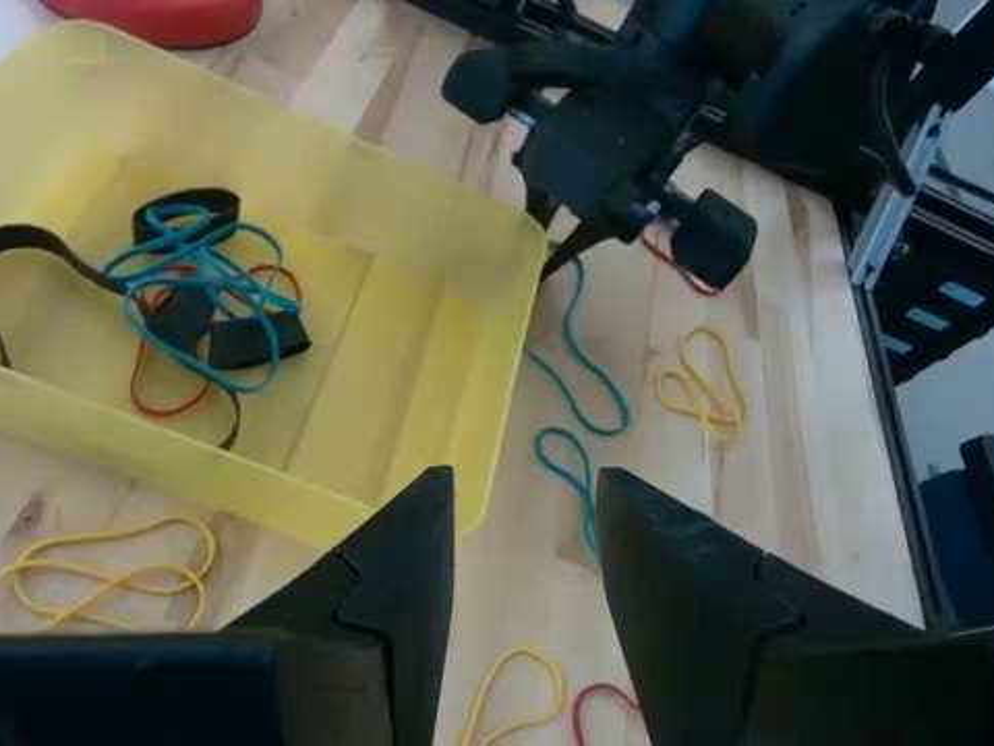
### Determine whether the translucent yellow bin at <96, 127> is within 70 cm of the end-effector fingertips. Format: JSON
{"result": true}

